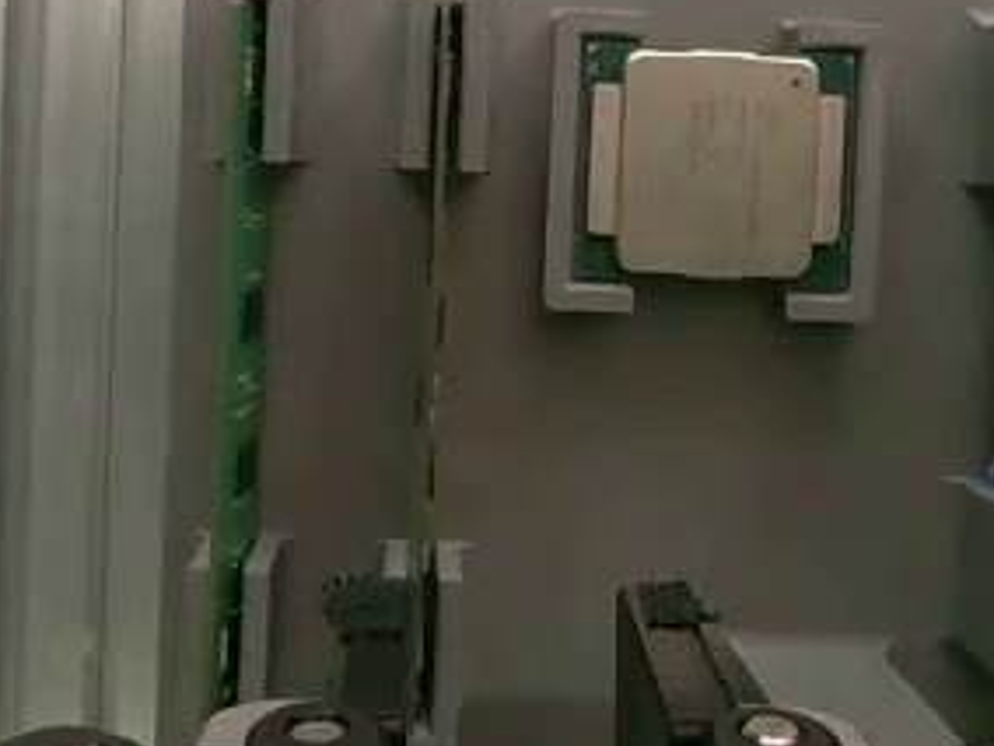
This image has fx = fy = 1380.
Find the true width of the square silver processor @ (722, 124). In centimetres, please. The width of the square silver processor @ (722, 124) is 4 cm.
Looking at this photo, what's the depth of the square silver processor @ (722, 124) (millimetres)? The camera sees the square silver processor @ (722, 124) at a depth of 265 mm.
